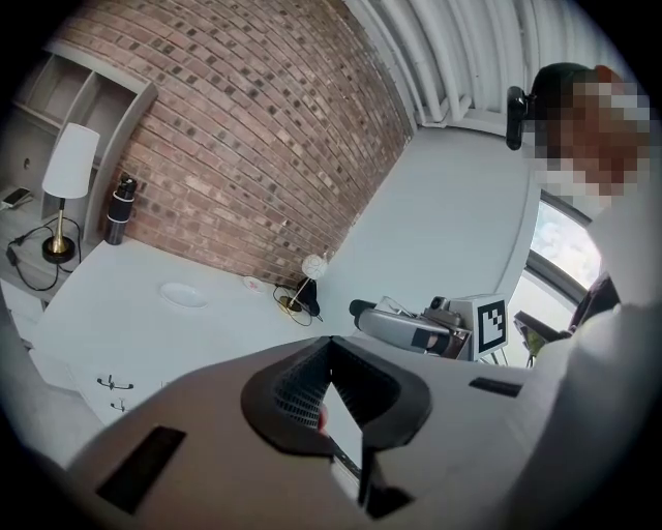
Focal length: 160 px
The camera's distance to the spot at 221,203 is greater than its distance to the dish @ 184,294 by 18.1 cm.
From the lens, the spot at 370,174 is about 110.4 cm away.
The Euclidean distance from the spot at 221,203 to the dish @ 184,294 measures 43.0 cm.
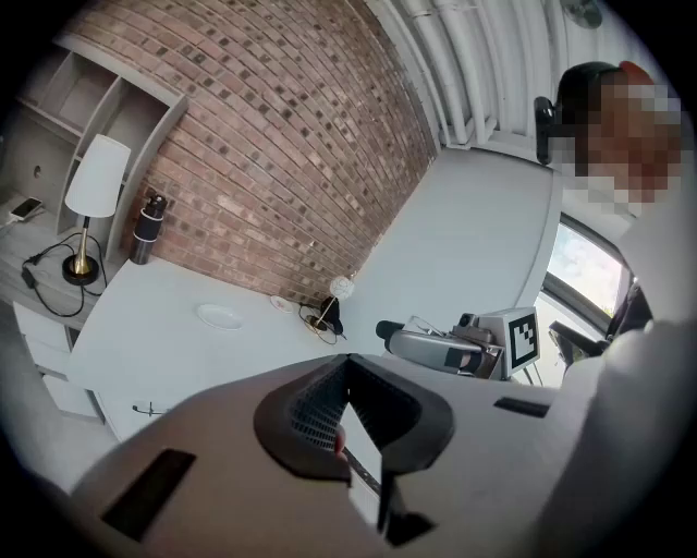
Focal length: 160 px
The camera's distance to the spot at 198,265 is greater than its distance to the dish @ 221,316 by 9.4 cm.
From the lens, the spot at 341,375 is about 9.5 cm away.
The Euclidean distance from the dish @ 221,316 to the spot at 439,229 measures 140.5 cm.
